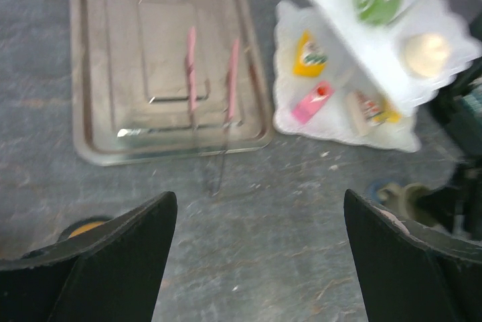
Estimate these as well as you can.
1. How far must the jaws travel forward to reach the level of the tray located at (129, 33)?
about 33.1 centimetres
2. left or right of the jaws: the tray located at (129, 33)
left
